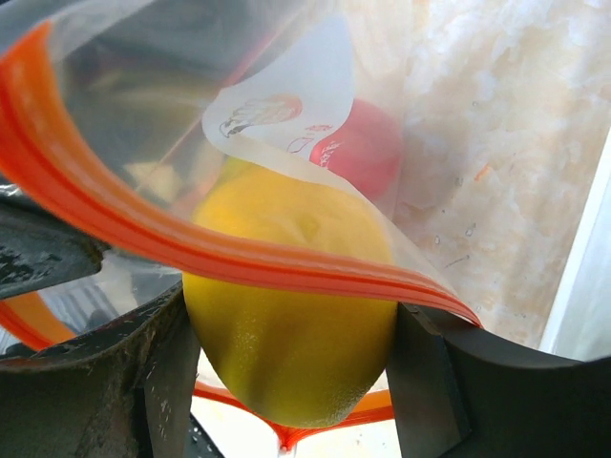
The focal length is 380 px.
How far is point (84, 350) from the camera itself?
0.08 meters

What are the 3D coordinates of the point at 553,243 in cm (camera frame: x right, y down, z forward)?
(16.7, 0.8, 24.9)

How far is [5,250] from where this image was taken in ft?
0.26

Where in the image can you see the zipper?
[191,239]

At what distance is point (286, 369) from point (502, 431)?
50 mm

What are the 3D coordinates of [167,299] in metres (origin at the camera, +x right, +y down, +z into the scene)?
(-0.042, 0.020, 0.113)

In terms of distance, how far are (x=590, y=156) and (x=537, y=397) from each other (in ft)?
0.84

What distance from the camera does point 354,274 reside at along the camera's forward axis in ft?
0.31

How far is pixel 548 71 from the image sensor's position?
263 millimetres

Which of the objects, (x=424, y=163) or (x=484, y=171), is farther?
(x=424, y=163)

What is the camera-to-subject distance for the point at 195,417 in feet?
1.31

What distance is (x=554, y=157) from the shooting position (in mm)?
255

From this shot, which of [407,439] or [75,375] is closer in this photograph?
[75,375]

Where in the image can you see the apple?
[368, 153]

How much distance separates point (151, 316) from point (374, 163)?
259 mm

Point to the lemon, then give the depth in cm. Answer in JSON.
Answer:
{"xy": [286, 315], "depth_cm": 9.2}

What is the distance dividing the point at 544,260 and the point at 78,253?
27.1cm

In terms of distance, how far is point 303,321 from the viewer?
0.09m

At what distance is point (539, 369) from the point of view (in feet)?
0.17

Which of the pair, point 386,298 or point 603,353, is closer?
point 386,298
